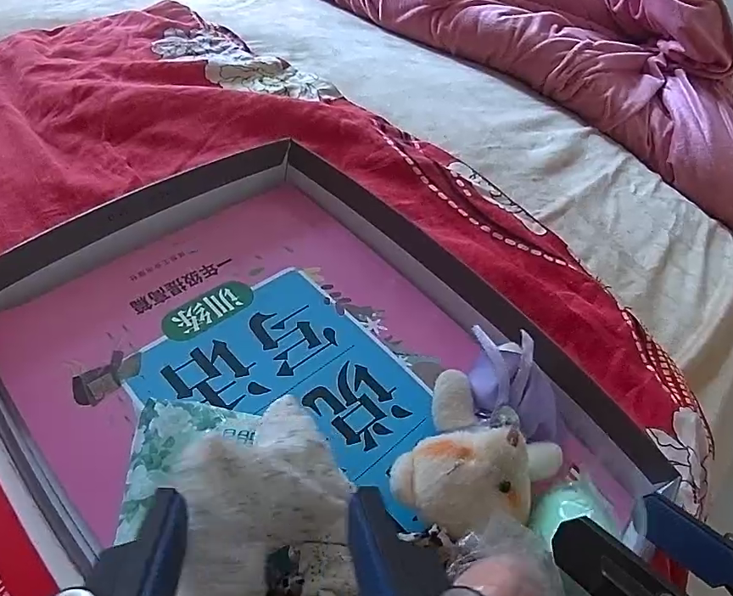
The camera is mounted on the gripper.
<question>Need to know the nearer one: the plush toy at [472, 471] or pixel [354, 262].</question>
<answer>The plush toy at [472, 471]</answer>
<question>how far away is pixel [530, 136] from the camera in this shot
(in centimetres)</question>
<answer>Approximately 49.6 cm</answer>
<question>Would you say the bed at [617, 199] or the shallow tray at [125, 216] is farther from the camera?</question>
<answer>The bed</answer>
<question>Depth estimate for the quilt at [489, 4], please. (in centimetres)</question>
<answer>Approximately 60.2 cm</answer>
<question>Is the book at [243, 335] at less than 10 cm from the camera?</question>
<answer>Nope</answer>
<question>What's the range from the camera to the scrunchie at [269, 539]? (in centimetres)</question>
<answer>Approximately 13.9 cm</answer>
